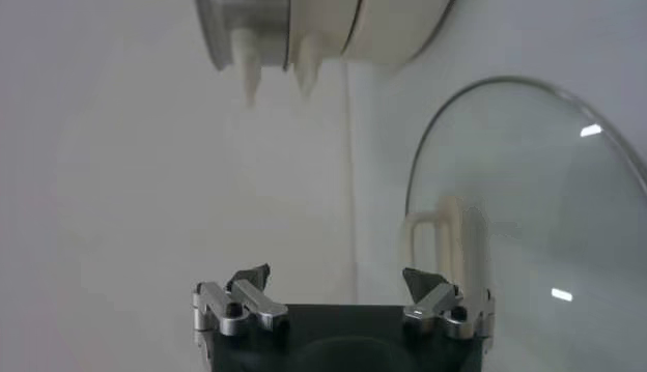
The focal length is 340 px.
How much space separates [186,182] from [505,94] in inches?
21.37

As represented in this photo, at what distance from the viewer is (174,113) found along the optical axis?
622mm

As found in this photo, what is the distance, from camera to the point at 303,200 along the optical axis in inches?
26.00

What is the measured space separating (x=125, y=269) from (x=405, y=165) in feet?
1.737

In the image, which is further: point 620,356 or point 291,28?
point 291,28

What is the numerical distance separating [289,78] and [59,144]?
0.424 meters

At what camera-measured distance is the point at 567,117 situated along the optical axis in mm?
207

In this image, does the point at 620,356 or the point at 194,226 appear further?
the point at 194,226

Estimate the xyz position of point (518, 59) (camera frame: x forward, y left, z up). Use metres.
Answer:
(0.241, -0.139, 0.090)

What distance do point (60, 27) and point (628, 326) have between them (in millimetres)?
819

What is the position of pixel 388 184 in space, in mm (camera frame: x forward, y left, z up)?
(487, -92, 1)

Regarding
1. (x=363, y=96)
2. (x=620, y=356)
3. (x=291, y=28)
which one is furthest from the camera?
(x=363, y=96)

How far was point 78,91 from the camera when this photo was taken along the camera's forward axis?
1.955 ft

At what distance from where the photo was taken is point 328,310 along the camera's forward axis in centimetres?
16.6

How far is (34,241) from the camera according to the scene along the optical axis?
1.933ft

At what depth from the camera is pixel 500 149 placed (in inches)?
10.38

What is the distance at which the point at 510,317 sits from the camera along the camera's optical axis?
262 millimetres

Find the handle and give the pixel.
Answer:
(435, 238)
